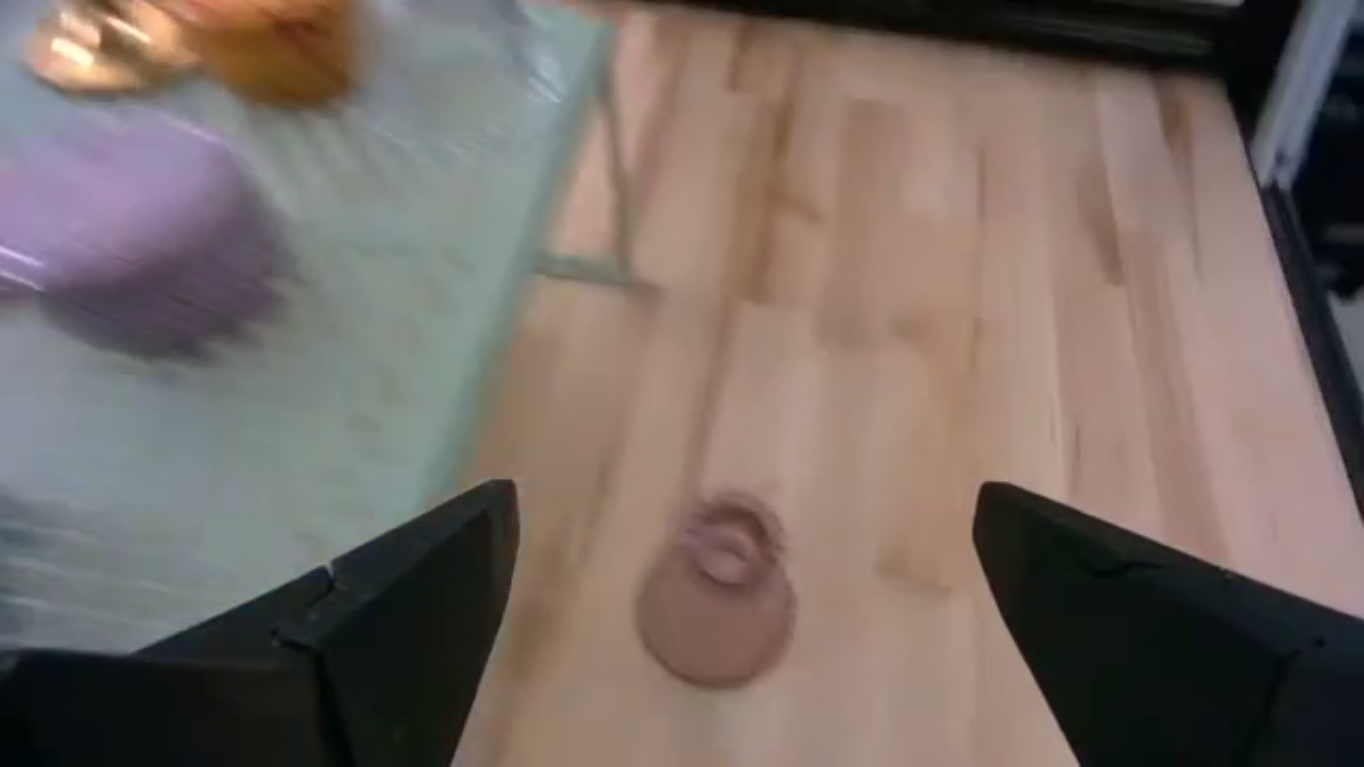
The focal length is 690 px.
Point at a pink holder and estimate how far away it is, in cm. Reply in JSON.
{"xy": [721, 591], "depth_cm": 31.3}
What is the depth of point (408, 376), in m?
0.198
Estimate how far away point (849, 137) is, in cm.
47.8
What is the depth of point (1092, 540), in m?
0.083
